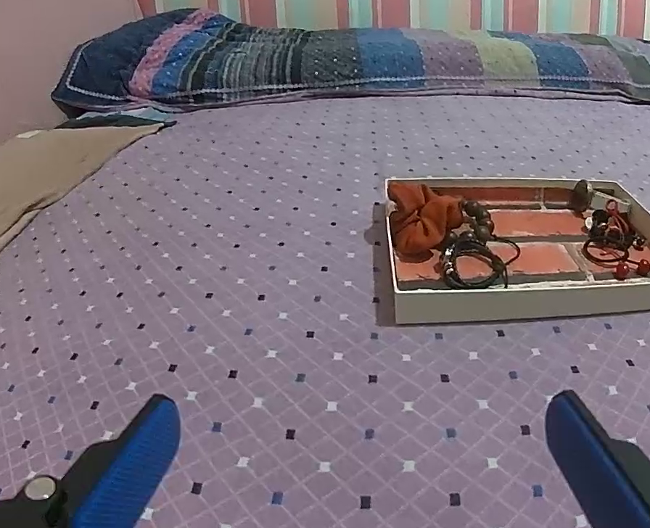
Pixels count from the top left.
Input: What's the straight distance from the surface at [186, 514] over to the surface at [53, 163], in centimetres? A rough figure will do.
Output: 82 cm
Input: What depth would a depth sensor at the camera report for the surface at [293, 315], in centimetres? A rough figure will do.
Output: 40 cm
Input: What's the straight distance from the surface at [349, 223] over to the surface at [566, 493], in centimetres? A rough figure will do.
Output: 39 cm
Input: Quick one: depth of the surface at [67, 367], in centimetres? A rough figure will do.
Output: 35 cm
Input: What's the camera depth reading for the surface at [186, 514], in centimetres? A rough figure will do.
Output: 24 cm
